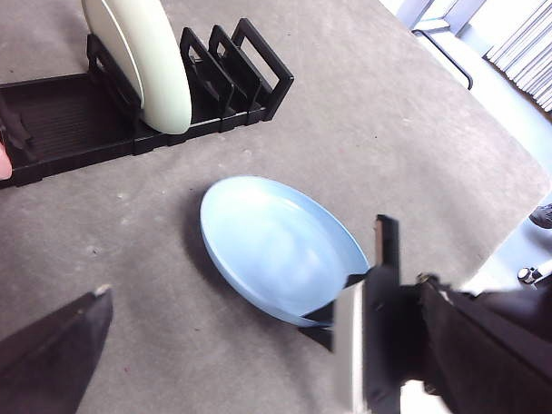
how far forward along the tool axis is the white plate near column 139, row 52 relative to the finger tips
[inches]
10.3 in from the fingertips.
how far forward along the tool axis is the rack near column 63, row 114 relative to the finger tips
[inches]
13.8 in from the fingertips.
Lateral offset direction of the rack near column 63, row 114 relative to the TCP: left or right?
Going by the photo, left.
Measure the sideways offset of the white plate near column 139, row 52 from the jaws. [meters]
0.109 m to the left, approximately.
